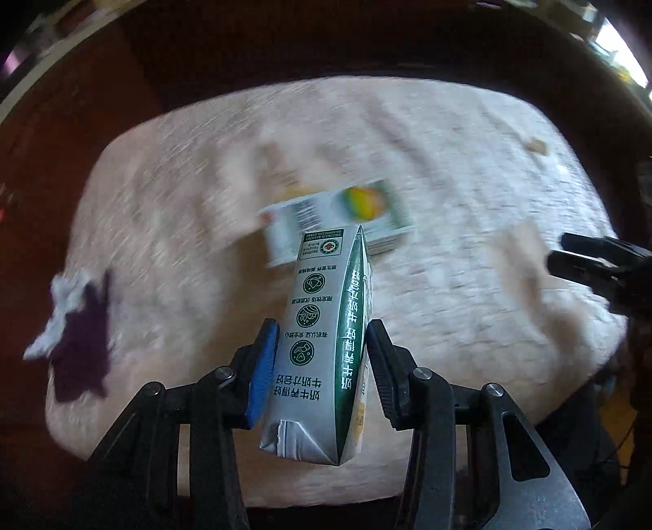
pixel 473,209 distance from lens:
8.3 in
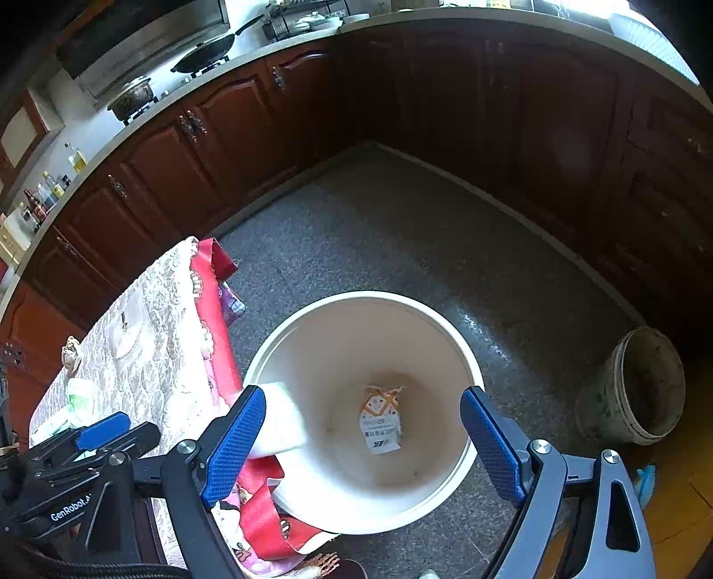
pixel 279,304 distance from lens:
38.0 in
